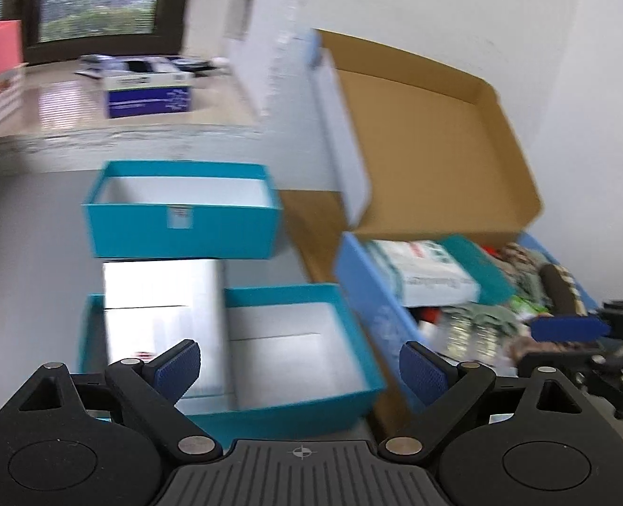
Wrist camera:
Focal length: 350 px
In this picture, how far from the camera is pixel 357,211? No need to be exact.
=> 0.34 meters
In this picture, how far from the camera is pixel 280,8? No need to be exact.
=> 0.40 meters
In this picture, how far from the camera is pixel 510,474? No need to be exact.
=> 0.05 meters
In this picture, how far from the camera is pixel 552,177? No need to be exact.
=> 0.61 meters
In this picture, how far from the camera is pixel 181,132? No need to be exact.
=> 0.44 meters
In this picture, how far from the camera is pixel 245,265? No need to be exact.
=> 0.31 meters
